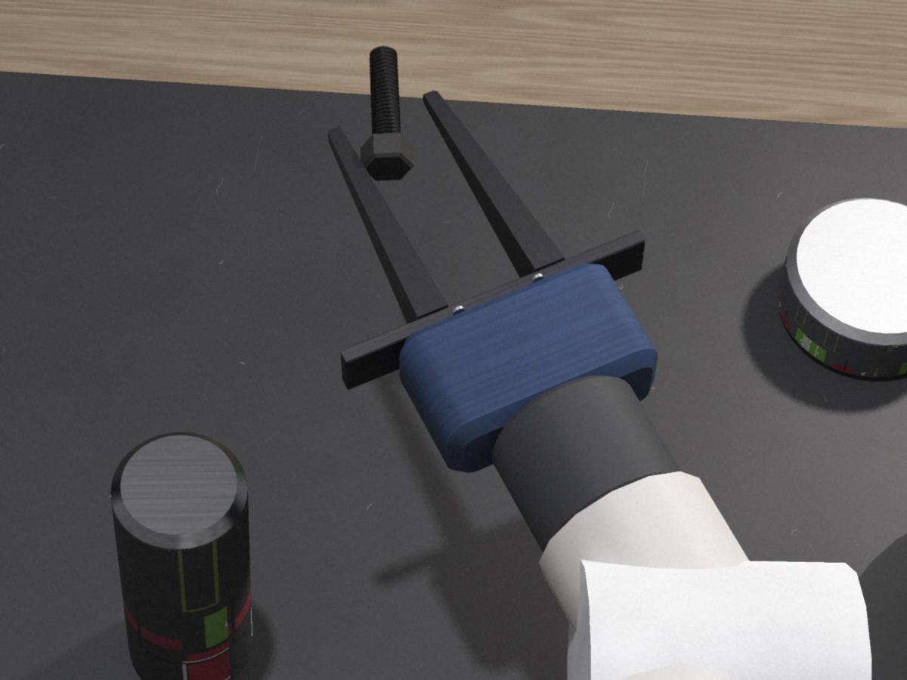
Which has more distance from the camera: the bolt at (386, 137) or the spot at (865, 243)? The more distant is the spot at (865, 243).
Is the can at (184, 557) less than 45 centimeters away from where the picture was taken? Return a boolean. False
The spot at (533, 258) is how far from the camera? 98.3 centimeters, roughly.
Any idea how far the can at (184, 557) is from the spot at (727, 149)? Looks like 41.4 centimeters.
